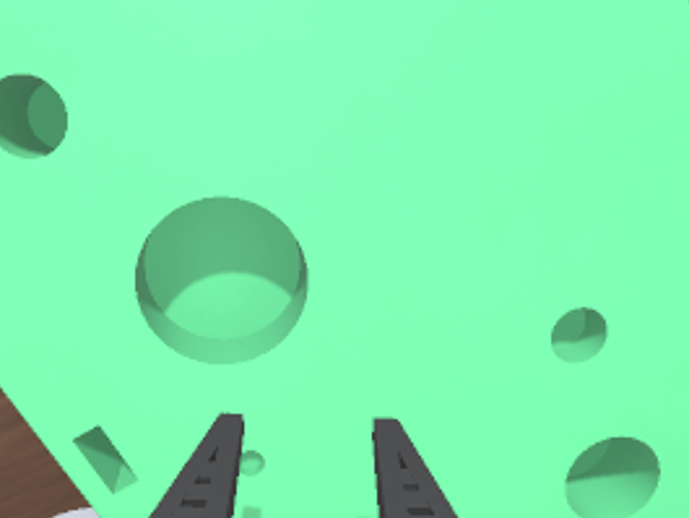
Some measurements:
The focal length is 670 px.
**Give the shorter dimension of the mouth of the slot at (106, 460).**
0.7cm

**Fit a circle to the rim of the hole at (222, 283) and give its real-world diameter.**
3.8cm

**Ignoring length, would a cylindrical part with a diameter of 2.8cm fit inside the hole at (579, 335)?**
nope

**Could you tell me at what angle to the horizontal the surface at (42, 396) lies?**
0°

